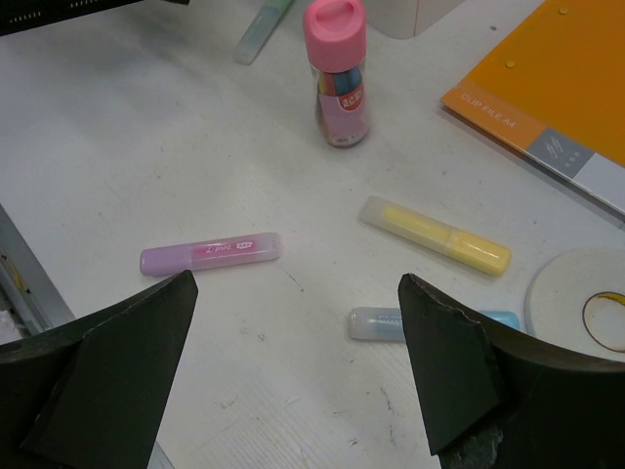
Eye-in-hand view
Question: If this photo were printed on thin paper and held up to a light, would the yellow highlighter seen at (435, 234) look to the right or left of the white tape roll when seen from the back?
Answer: right

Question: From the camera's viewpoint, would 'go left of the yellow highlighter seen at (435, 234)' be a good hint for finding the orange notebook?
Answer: no

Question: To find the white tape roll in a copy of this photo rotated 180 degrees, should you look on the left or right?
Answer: left

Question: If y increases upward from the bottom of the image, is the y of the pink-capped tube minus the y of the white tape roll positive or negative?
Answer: positive

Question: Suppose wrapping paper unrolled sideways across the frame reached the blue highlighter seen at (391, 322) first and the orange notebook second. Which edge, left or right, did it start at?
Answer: left

